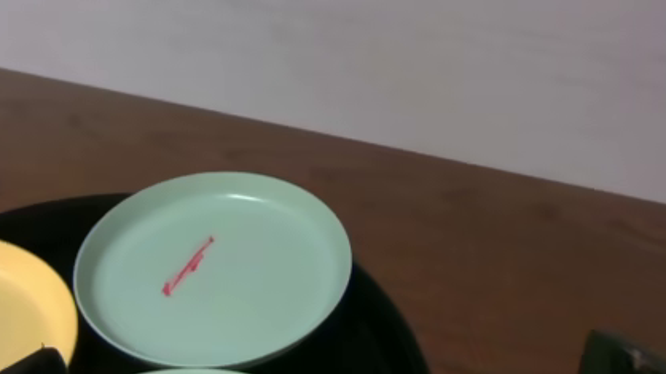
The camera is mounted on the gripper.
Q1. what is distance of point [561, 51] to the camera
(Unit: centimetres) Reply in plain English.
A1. From the lens, point [561, 51] is about 55.0 cm away.

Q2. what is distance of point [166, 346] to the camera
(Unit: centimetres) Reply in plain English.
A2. From the lens, point [166, 346] is about 30.3 cm away.

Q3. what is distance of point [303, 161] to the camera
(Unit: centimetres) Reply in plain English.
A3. From the lens, point [303, 161] is about 56.3 cm away.

